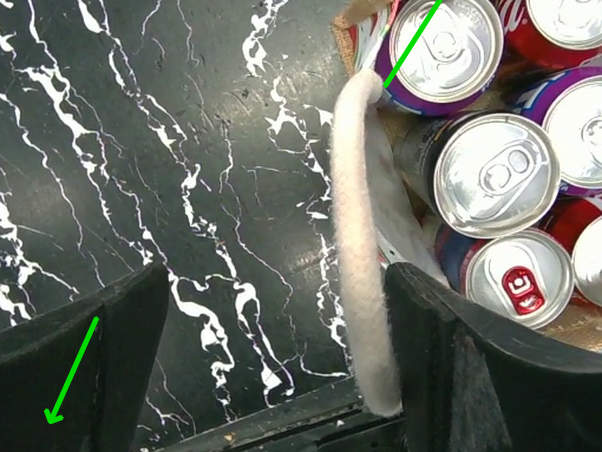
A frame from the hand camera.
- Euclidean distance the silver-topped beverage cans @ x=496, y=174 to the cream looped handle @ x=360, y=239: 9.3 cm
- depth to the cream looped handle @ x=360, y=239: 13.2 cm
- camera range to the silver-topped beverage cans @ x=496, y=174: 19.4 cm
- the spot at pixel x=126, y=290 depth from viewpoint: 11.2 cm
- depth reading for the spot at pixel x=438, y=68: 22.0 cm
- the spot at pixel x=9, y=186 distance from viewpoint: 36.8 cm
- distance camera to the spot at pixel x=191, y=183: 35.8 cm
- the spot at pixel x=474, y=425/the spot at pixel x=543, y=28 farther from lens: the spot at pixel x=543, y=28
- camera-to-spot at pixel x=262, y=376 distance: 38.8 cm
